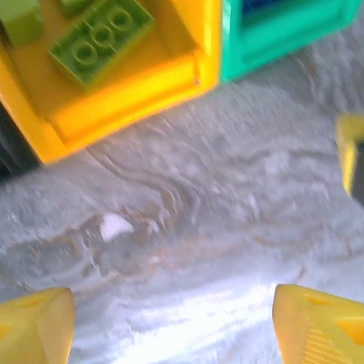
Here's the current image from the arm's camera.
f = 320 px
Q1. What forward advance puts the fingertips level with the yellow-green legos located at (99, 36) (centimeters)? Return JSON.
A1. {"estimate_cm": 15.1}

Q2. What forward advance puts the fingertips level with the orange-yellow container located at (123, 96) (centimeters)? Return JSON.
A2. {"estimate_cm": 12.0}

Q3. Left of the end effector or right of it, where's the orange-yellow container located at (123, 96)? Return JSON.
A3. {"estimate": "left"}

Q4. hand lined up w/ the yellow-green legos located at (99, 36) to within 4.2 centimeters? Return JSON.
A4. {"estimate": false}

